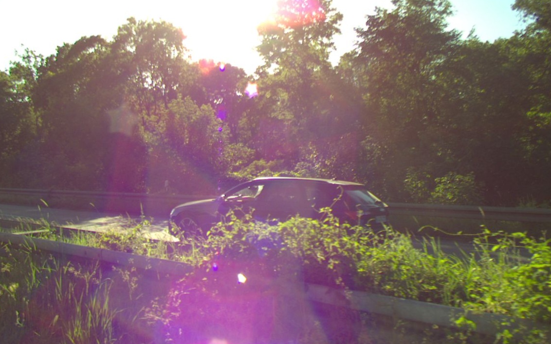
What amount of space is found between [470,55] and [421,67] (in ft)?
8.95

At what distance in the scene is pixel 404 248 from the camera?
7834 mm

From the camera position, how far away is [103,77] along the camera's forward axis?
150 ft

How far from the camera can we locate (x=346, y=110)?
1757 inches

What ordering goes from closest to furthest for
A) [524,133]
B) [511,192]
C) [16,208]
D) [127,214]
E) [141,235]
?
1. [141,235]
2. [127,214]
3. [16,208]
4. [511,192]
5. [524,133]

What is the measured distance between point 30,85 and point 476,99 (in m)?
67.4

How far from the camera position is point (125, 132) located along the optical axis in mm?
25086

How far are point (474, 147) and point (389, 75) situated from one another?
589 centimetres

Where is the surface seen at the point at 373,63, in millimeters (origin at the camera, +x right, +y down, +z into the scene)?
(5648, -6175, 29404)

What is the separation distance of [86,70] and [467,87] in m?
38.2

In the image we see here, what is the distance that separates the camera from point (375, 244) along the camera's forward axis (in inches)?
317

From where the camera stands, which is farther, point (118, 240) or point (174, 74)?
point (174, 74)

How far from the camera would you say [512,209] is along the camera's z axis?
12153 mm

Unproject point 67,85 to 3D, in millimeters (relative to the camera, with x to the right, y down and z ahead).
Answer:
(-21340, -8581, 47494)

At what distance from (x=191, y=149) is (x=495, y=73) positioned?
653 inches

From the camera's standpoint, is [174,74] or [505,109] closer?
[505,109]

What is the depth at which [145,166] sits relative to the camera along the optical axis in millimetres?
24377

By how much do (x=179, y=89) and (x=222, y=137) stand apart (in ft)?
131

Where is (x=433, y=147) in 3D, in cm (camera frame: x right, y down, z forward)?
(825, -127, 2700)

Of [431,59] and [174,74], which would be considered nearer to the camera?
[431,59]

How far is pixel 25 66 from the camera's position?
59292mm

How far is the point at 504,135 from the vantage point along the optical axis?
89.2 ft

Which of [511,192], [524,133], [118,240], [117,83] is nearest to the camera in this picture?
[118,240]
